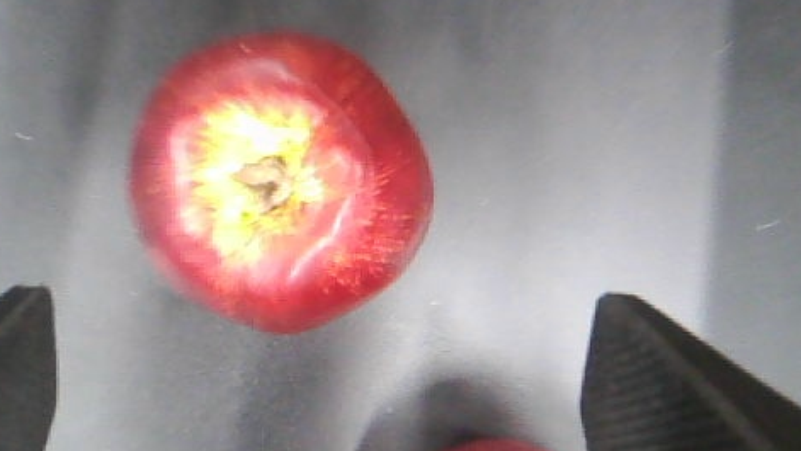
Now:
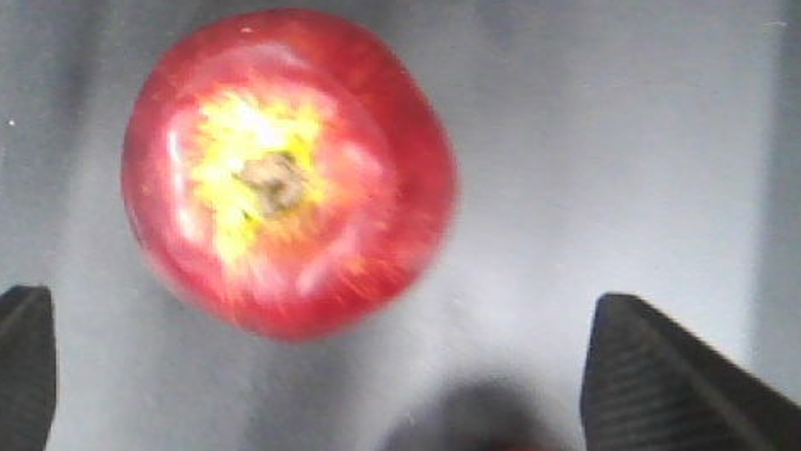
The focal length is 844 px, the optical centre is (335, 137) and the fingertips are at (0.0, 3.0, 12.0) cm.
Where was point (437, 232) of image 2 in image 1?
[416, 233]
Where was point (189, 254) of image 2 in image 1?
[190, 248]
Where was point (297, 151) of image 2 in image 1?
[289, 155]
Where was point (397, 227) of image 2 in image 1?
[378, 225]
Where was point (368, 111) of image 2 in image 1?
[352, 121]
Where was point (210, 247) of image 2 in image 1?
[208, 242]
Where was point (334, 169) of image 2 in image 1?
[322, 171]
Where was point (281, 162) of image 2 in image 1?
[275, 165]
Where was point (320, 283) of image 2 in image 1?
[309, 275]
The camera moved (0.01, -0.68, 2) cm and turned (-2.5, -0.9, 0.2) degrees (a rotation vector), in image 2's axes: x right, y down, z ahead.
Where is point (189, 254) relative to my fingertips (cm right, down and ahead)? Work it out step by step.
Match in image 1: (190, 248)
Lens distortion: small
Corrected for the turn = (190, 248) rotated by (2.5, 0.9, -0.2) degrees = (205, 211)
Parallax in y = 211 - 254 = -43 px
Pixels from centre = 211 - 137 = 74 px
Depth = (focal length * move down - pixels from centre * move ahead) / parallax = (844 * (-0.68) - 74 * 2) / (-43) = (-573.92 - 148) / (-43) = -721.92 / (-43) = 16.8 cm
Right of the camera = (x - centre x) * depth / focal length = (189 - 335) * 16.8 / 844 = -2.9 cm
Down from the camera = (y - centre y) * depth / focal length = (254 - 137) * 16.8 / 844 = 2.3 cm
From the fingertips = (right, down, depth) - fingertips = (-2.9, 2.3, 16.8) - (0.0, 3.0, 12.0) = (-2.9, -0.7, 4.8) cm
Between the fingers? no
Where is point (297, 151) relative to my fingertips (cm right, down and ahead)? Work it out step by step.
Match in image 1: (289, 155)
Lens distortion: small
Corrected for the turn = (289, 155) rotated by (2.5, 0.9, -0.2) degrees = (302, 118)
Parallax in y = 118 - 151 = -33 px
Pixels from centre = 118 - 137 = -19 px
Depth = (focal length * move down - pixels from centre * move ahead) / parallax = (844 * (-0.68) - (-19) * 2) / (-33) = (-573.92 - (-38)) / (-33) = -535.92 / (-33) = 16.2 cm
Right of the camera = (x - centre x) * depth / focal length = (297 - 335) * 16.2 / 844 = -0.7 cm
Down from the camera = (y - centre y) * depth / focal length = (151 - 137) * 16.2 / 844 = 0.3 cm
From the fingertips = (right, down, depth) - fingertips = (-0.7, 0.3, 16.2) - (0.0, 3.0, 12.0) = (-0.7, -2.7, 4.2) cm
Between the fingers? no
